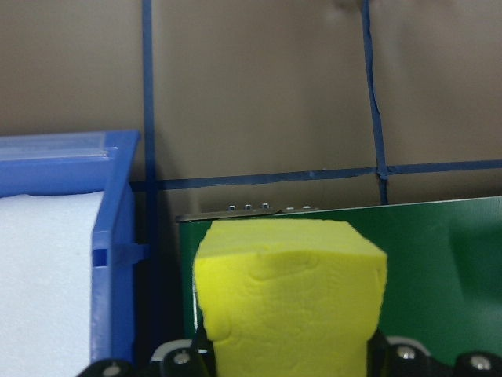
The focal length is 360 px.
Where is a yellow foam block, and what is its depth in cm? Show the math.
Location: (290, 290)
Endpoints: (198, 298), (382, 298)
Size in pixels = 382 - 198 = 184 px
Real size ≈ 6.4 cm
Distance = focal length × real size / size in pixels = 360 × 6.4 / 184 = 12.5 cm
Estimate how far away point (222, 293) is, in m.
0.123
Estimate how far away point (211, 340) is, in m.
0.126
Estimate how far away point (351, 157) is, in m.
0.382
